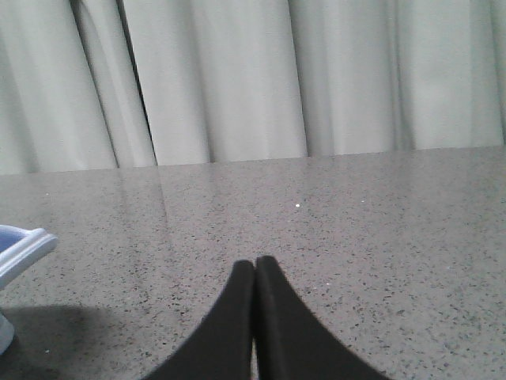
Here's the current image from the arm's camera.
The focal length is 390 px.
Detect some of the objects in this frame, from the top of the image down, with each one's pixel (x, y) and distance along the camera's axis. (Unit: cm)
1. white curtain: [84, 84], 65.8 cm
2. blue and white object: [20, 248], 19.9 cm

